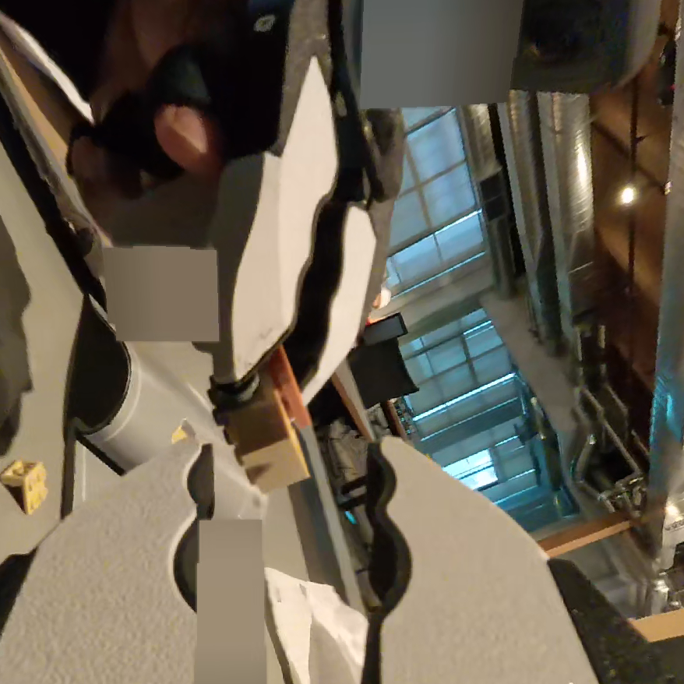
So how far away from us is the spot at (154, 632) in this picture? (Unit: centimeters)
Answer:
~7.2 centimeters.
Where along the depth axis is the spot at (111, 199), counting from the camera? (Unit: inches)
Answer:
~8.7 inches.
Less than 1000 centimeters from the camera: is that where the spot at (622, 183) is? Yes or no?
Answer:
Yes.
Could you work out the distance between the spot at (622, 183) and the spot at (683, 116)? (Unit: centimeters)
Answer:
~214.3 centimeters.
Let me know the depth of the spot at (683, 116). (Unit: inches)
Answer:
~134.0 inches.
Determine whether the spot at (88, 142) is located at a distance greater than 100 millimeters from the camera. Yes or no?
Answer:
Yes.
